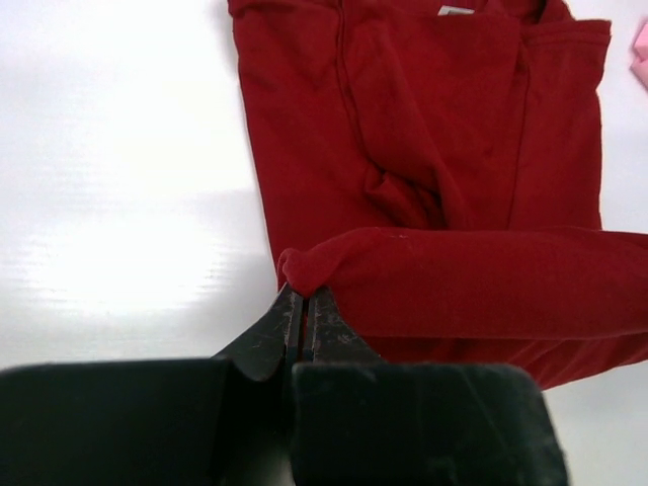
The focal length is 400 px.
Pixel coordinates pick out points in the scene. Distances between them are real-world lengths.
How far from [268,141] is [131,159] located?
0.273ft

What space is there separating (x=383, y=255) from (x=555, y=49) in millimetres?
263

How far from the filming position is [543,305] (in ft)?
0.525

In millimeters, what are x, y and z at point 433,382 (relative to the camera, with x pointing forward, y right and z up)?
(33, 9, -11)

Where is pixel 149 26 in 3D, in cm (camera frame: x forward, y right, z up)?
(24.7, -11.2, 14.0)

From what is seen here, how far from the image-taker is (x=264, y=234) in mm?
249

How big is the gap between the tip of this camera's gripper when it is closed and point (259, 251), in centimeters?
10.5

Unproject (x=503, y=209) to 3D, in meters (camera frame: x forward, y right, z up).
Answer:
(0.276, 0.124, 0.028)

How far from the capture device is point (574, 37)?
0.297m

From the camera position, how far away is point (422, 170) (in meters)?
0.250

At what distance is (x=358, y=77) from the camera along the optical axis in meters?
0.263

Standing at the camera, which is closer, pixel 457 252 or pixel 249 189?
pixel 457 252

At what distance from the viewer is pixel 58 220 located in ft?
0.732

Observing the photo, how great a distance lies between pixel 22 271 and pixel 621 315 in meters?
0.298

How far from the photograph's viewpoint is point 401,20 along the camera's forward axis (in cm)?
27.8

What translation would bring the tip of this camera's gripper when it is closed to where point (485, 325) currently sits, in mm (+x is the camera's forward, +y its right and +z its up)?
(9, 70, -15)

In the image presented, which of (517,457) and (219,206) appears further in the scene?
(219,206)

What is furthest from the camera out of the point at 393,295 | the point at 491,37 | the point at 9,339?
the point at 491,37

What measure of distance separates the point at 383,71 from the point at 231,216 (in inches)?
5.41

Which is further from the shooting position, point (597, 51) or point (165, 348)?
point (597, 51)

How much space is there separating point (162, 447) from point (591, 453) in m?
0.351

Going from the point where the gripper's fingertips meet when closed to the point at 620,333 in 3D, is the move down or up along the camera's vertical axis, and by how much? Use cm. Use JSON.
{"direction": "down", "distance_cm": 2.1}

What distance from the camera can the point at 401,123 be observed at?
0.250m

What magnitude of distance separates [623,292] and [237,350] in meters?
0.166

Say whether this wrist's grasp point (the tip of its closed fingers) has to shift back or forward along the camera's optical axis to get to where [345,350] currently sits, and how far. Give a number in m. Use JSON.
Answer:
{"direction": "back", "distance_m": 0.065}

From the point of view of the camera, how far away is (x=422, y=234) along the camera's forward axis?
159 mm

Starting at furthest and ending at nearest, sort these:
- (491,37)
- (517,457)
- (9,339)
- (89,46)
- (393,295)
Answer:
(491,37)
(89,46)
(9,339)
(393,295)
(517,457)
